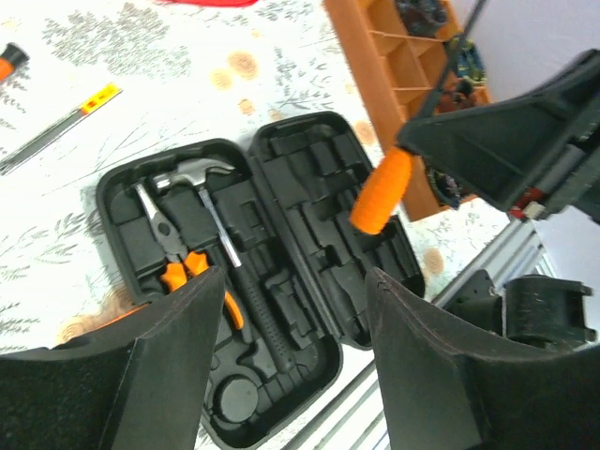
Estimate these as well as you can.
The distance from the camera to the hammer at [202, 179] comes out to 12.9 inches.
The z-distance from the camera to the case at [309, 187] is 15.9 inches.
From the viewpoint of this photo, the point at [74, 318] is 10.7 inches away.
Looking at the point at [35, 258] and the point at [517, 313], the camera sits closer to the point at [35, 258].
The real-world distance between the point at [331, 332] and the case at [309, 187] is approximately 6.2 inches.
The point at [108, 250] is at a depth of 11.6 inches.
